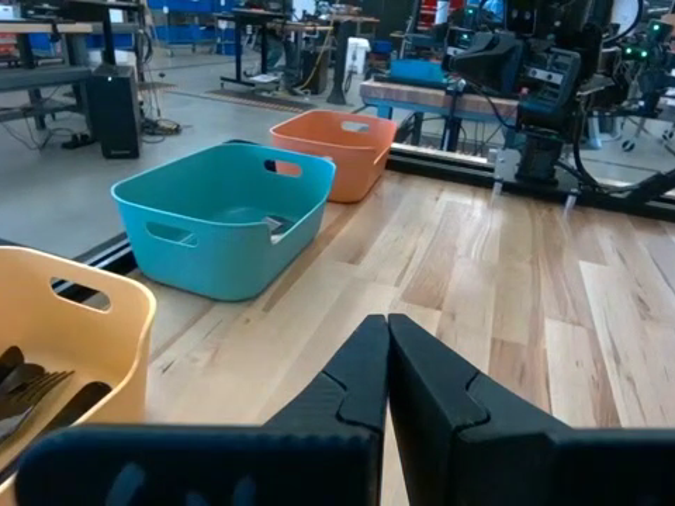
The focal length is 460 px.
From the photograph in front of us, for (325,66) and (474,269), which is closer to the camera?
(474,269)

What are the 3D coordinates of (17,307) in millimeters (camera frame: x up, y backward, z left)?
(-35, -294, 205)

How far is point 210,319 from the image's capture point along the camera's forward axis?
1.190ft

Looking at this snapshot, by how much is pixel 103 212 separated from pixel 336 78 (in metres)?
3.687

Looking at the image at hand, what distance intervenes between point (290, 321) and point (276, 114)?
4.747 meters

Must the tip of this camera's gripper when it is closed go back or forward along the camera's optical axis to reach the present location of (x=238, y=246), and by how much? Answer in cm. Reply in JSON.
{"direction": "forward", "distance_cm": 23.8}

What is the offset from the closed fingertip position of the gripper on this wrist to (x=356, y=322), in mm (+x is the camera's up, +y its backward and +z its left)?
(-37, -265, -3)

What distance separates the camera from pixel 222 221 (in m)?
0.513

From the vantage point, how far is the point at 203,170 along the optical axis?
0.496 metres

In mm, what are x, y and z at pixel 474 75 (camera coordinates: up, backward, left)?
(200, -508, -154)

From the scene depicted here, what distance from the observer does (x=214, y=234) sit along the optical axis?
0.339 m

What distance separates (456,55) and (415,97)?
1.279 m

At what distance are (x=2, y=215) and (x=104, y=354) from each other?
2.651 metres

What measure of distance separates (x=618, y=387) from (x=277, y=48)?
6120mm

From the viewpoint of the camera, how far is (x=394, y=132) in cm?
70.6

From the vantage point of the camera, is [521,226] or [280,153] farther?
[521,226]

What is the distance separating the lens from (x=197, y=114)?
4.547 meters

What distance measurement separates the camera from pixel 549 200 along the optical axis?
680mm

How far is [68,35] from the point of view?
136.48 inches

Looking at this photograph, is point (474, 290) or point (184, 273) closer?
point (184, 273)

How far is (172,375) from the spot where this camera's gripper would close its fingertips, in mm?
239

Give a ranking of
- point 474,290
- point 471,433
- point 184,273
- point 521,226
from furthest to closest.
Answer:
1. point 521,226
2. point 474,290
3. point 184,273
4. point 471,433

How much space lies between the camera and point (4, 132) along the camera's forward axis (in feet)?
11.905

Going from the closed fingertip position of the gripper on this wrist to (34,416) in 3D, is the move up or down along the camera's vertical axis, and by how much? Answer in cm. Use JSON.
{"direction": "down", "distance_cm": 7.6}

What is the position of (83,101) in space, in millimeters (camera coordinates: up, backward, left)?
(1175, -3572, 1971)

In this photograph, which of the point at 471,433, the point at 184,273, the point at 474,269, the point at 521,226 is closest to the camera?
the point at 471,433

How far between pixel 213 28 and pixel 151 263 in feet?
20.242
